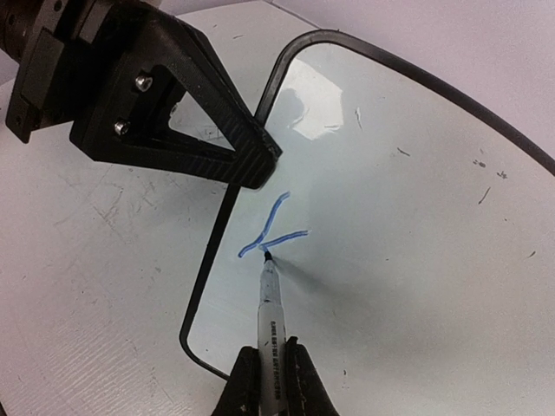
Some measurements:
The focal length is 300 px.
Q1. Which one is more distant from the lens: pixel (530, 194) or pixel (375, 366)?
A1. Pixel (375, 366).

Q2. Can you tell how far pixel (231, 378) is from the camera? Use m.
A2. 0.071 meters.

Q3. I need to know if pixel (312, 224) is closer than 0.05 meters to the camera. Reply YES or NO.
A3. NO.

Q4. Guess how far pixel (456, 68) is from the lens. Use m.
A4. 0.423 meters.

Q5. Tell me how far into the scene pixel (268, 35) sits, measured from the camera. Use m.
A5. 0.496 meters.

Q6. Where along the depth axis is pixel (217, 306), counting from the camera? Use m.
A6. 0.154 meters.

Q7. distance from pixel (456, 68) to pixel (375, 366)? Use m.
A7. 0.518 meters.

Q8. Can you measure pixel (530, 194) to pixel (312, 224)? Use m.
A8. 0.096 meters.

